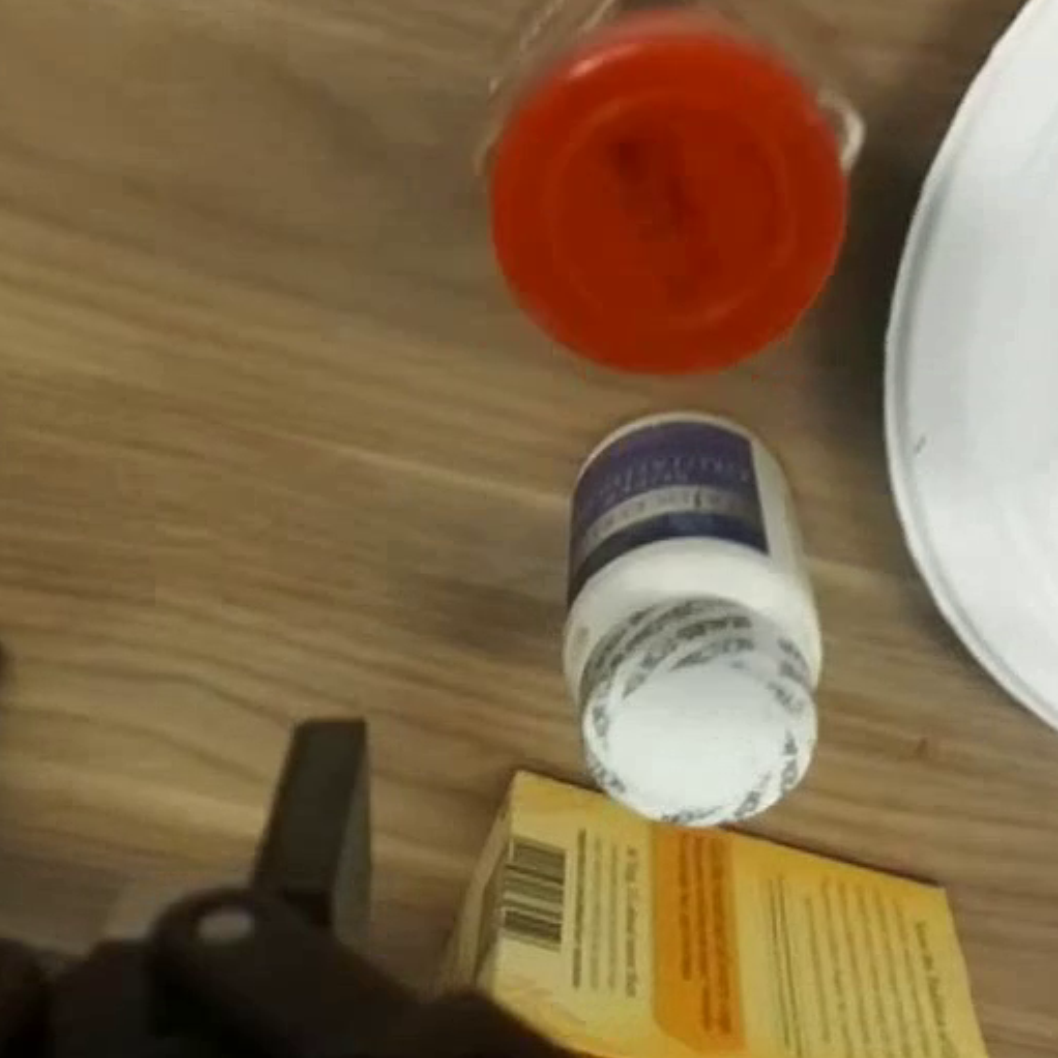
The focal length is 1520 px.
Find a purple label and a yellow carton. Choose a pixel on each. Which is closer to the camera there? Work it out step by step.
Purple label: at (667, 489), depth ≈ 27.9 cm
Yellow carton: at (723, 941), depth ≈ 33.5 cm
Depths: 27.9 < 33.5
Closer to the camera: purple label
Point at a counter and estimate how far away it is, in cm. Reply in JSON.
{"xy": [156, 373], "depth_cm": 32.2}
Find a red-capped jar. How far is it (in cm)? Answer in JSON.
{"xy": [667, 177], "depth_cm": 18.2}
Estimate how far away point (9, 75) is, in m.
0.292
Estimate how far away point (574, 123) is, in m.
0.179
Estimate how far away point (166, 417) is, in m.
0.327
